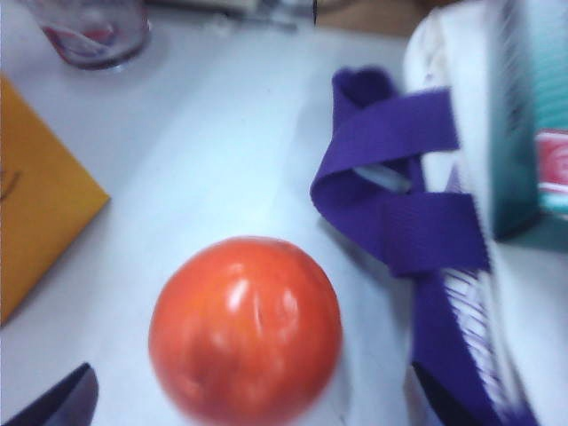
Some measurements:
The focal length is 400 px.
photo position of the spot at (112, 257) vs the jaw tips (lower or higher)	higher
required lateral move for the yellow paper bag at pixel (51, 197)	left
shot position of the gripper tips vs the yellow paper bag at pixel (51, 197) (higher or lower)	lower
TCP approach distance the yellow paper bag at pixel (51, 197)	11.5 cm
